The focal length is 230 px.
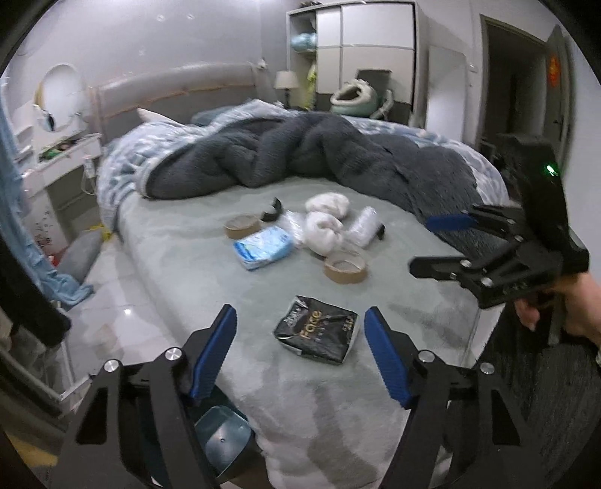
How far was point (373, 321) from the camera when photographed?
4.20 inches

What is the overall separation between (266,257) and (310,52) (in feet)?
9.501

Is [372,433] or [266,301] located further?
[266,301]

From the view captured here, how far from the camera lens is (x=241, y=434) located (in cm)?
42.9

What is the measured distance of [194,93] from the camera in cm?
141.0

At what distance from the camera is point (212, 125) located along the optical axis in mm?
1384

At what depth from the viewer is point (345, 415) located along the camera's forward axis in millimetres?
162

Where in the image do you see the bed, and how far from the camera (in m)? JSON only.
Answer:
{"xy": [180, 263], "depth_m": 0.330}

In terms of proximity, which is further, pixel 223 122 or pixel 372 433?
pixel 223 122

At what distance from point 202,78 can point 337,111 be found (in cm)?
120.7

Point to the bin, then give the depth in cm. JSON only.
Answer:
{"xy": [222, 436], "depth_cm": 41.6}

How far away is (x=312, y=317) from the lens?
0.709ft

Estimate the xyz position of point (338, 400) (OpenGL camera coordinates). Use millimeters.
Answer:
(36, -136, -172)

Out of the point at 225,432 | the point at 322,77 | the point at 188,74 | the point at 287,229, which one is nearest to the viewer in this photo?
the point at 287,229

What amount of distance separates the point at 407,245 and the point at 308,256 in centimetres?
15.8

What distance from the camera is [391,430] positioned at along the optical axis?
14.0 centimetres

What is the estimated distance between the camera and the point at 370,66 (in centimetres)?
162.5

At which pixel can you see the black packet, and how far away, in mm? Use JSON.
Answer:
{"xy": [317, 335], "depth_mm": 204}

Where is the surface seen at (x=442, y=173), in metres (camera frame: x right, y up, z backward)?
(0.238, 0.123, -0.312)

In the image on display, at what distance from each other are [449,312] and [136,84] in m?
2.019
